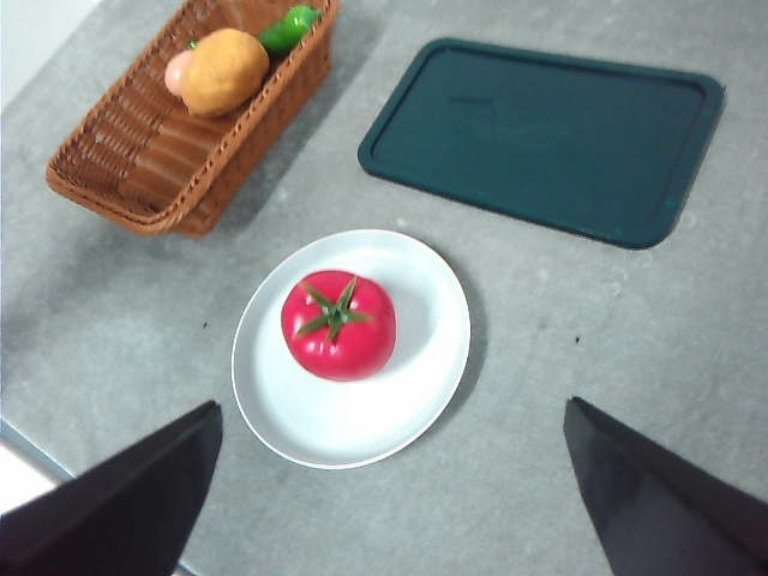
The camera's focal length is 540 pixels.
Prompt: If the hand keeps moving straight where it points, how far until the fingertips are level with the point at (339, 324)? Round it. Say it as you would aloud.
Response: Nine inches

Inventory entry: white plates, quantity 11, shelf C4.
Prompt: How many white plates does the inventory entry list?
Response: 11 plates

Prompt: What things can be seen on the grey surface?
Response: A tomato on a white plate, a dark green tray, and a wicker basket of produce.

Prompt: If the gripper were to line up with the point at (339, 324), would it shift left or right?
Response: Left

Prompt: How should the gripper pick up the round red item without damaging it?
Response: Grip it gently around its sides.

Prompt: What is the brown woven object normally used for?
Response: It is a basket, normally used for holding or carrying things such as fruit and vegetables.

